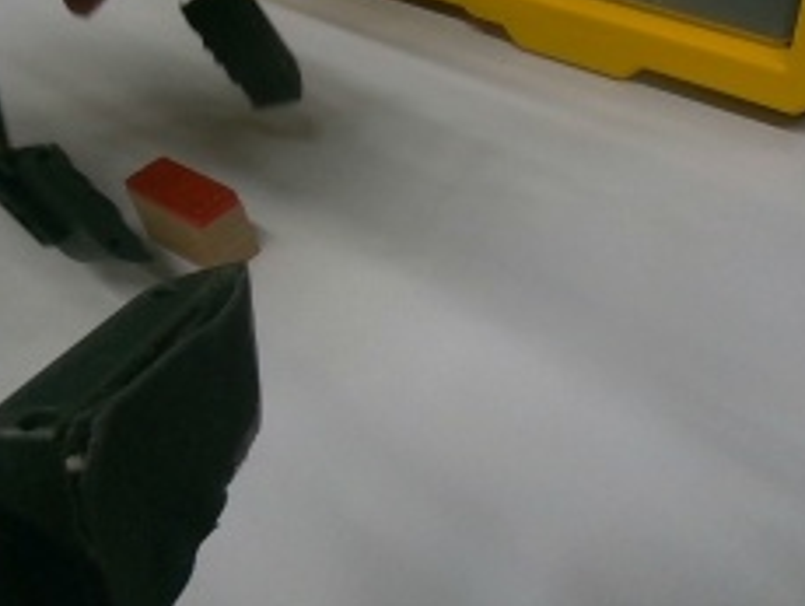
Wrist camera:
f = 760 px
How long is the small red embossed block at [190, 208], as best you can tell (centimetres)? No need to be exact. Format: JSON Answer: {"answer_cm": 4}
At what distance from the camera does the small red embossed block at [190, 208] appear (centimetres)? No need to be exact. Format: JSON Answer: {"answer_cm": 22}
